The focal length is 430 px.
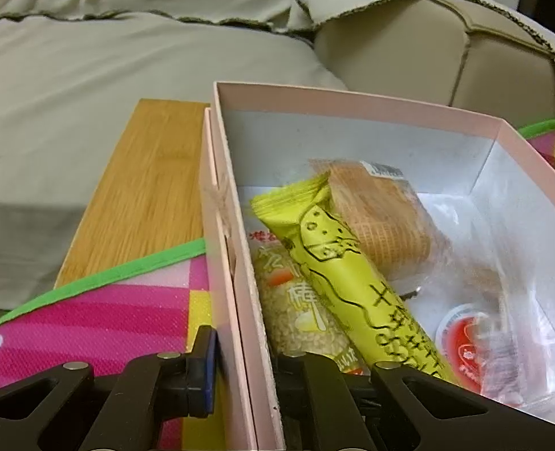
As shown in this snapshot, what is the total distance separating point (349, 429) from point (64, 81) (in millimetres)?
553

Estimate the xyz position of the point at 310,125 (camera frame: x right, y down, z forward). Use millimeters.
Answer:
(18, -52, 220)

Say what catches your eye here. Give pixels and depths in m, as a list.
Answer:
- sofa [27, 96]: 0.450 m
- pink box [363, 108]: 0.221 m
- yellow packet [363, 279]: 0.146 m
- colourful play mat [112, 324]: 0.165 m
- grain bar [298, 307]: 0.156 m
- red-lidded cup [469, 338]: 0.176 m

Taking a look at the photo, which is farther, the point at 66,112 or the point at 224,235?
the point at 66,112

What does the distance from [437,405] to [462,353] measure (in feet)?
0.34

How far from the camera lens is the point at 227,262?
0.13 meters

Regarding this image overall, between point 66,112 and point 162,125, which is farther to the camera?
point 66,112

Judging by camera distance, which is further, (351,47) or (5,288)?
(351,47)

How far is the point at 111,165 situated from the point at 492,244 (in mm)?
247

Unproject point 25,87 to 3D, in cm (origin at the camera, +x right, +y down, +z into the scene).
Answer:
(-32.2, -18.4, 46.5)

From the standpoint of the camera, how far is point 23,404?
70 millimetres

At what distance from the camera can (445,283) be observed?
203 mm

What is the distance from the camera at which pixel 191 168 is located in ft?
0.91

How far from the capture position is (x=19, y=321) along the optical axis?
0.517ft

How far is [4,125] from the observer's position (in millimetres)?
407

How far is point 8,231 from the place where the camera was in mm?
374

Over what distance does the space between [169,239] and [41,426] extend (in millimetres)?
165

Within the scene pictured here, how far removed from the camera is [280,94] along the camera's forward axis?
0.21 metres
